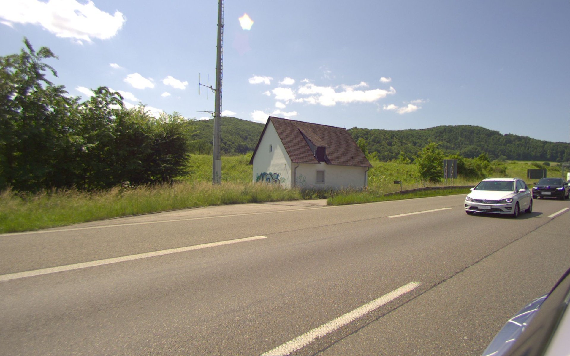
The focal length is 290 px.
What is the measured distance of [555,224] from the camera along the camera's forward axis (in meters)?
9.41

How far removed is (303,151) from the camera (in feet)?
86.1

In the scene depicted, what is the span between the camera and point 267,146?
28.3 meters

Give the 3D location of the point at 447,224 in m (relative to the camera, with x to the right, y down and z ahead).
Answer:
(5.24, 1.52, 9.27)

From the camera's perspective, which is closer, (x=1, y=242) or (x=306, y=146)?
(x=1, y=242)

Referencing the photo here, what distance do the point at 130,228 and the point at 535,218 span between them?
46.0 ft

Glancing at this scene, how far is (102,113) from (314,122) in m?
19.5

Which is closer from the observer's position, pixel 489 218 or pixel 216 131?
pixel 489 218

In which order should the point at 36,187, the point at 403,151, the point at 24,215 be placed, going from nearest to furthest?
the point at 24,215 < the point at 36,187 < the point at 403,151

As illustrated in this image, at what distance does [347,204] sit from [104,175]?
1450 centimetres

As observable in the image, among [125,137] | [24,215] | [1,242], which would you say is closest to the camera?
[1,242]

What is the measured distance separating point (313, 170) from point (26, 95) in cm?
2014

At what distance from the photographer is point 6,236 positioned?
7555mm

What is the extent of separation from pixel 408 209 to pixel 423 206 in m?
2.71

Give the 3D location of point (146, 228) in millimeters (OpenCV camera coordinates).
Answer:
(-4025, 1548, 8823)

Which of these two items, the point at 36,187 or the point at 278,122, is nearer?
the point at 36,187

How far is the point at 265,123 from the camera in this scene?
2810 centimetres

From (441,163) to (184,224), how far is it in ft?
123

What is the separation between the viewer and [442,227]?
870 centimetres

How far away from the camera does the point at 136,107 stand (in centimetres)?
2032

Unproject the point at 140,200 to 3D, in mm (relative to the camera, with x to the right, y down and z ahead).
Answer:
(-6498, 1154, 13645)

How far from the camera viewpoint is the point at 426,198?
831 inches

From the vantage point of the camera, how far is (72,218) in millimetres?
10224
